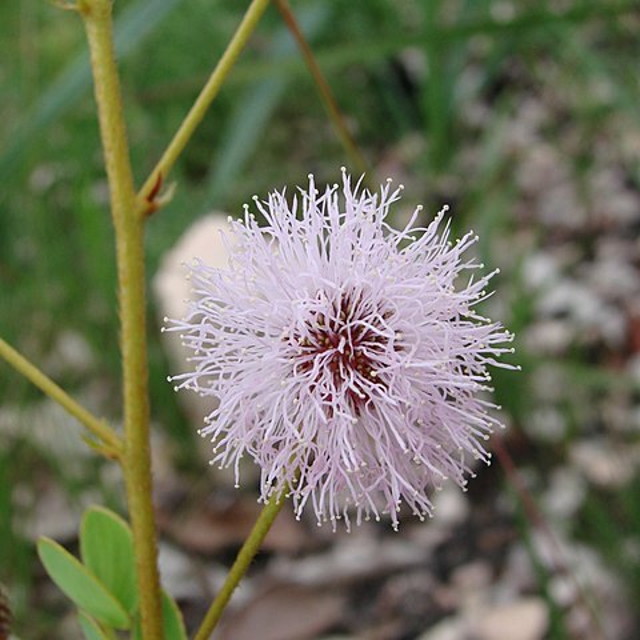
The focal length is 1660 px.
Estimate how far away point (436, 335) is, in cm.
11.0
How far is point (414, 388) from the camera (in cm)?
10.9
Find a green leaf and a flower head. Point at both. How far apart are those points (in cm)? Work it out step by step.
Green leaf: at (110, 554), depth ≈ 12.4 cm
Flower head: at (344, 354), depth ≈ 11.3 cm
Difference in the image plane ≈ 2.3 cm
Depth difference = 12.4 - 11.3 = 1.1 cm
Distance = √(difference in the image plane² + depth difference²) = √(2.3² + 1.1²) = 2.5 cm
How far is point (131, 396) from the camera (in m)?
0.115
